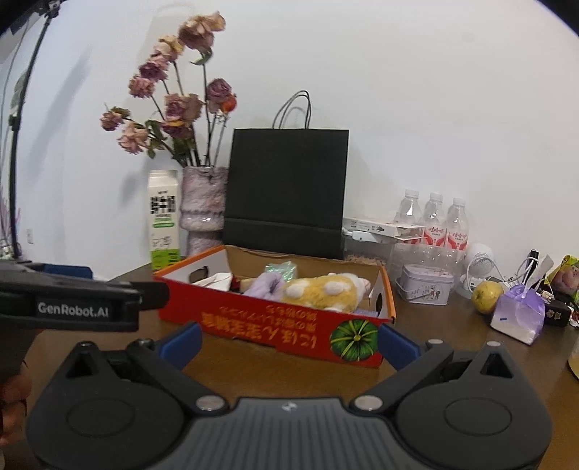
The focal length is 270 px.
Checking: how far is the yellow plush toy at column 322, row 289 from my camera right now? Round it.
13 inches, roughly.

Give the range difference of the surface at column 214, row 199 relative to the red cardboard box at column 275, row 325. Round it.
Around 10 inches deeper.

How much distance separates the camera from the yellow-green fruit at column 487, row 297? Round it.
The camera is 17 inches from the yellow-green fruit at column 487, row 297.

Camera distance of the surface at column 251, row 82? Round it.
Estimated at 23 inches.

Distance, the surface at column 407, row 373 to the red cardboard box at column 275, row 325? Round it.
I get 10 inches.

does the camera sit more than 53 inches from the surface at column 90, row 118
Write 1 for yes and 0 for no.
0

is the camera less than 30 inches away from the small tin at column 425, row 284
Write 1 for yes and 0 for no.
1

